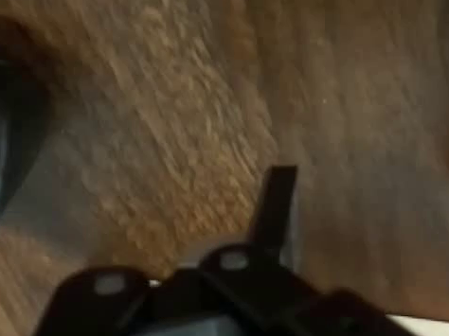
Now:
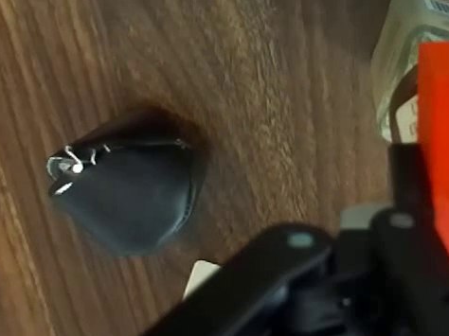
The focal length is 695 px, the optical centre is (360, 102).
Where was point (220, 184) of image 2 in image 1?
[93, 131]
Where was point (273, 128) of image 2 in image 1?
[168, 12]
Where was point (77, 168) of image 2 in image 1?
out of view
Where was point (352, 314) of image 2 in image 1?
on the gripper
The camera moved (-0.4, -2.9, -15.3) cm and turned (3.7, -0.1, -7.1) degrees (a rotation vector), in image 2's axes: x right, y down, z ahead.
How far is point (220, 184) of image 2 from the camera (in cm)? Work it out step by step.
In image 1: (93, 131)
Lens distortion: small
Without the rotation = (93, 131) rotated by (-3.7, 0.1, 7.1) degrees = (89, 143)
Disparity in x = 89 - 220 = -131 px
Pixels from centre = 89 - 360 = -271 px
Depth = (focal length · move right - pixels from centre · move ahead) / disparity = (695 · (-0.4) - (-271) · (-15.3)) / (-131) = (-278 - 4146.3) / (-131) = -4424.3 / (-131) = 33.8 cm
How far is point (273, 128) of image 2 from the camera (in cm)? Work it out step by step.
In image 1: (168, 12)
Lens distortion: small
Without the rotation = (168, 12) rotated by (-3.7, 0.1, 7.1) degrees = (180, 35)
Disparity in x = 180 - 273 = -93 px
Pixels from centre = 180 - 360 = -180 px
Depth = (focal length · move right - pixels from centre · move ahead) / disparity = (695 · (-0.4) - (-180) · (-15.3)) / (-93) = (-278 - 2754) / (-93) = -3032 / (-93) = 32.6 cm
